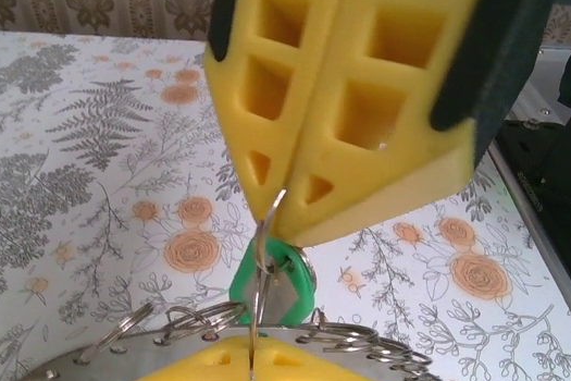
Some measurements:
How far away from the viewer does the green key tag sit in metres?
Around 0.104 m.
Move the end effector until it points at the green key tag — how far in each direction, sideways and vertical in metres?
I'd say 0.010 m to the right and 0.007 m up.
